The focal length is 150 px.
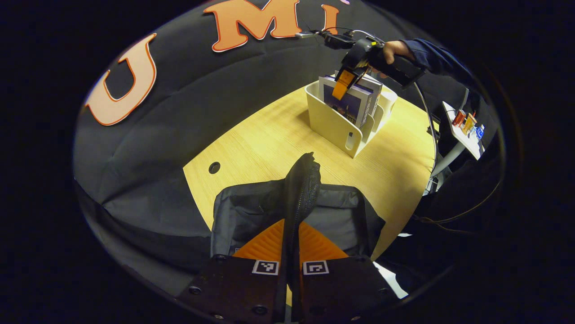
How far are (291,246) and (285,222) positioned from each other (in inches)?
1.50

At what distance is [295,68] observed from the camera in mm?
553

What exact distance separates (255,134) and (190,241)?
66.4 centimetres

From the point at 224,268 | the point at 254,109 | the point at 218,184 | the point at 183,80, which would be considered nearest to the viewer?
the point at 224,268

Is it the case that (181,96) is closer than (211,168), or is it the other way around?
(181,96)

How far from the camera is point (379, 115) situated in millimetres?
420

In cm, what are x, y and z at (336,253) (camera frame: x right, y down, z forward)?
(3.5, 6.8, 7.8)

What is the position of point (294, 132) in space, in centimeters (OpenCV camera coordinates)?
(3.5, -15.7, 57.1)

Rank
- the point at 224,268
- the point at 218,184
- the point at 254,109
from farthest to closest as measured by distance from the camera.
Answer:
the point at 254,109 → the point at 218,184 → the point at 224,268

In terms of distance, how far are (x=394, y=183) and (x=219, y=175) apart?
2.144 feet

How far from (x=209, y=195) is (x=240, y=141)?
0.933ft

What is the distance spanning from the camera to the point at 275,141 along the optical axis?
560mm

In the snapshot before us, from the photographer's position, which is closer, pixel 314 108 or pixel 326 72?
pixel 314 108

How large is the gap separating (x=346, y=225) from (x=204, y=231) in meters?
0.537

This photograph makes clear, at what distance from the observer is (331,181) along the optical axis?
44.4 cm

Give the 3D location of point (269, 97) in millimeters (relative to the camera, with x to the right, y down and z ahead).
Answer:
(-79, -380, 628)

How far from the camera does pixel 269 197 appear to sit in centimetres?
37.3

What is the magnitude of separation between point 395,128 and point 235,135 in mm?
751

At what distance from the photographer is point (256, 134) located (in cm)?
59.3

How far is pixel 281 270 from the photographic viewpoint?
6.0 centimetres

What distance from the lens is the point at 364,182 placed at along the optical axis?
1.385ft

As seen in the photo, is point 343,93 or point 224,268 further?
point 343,93

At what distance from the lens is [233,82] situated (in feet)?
1.421
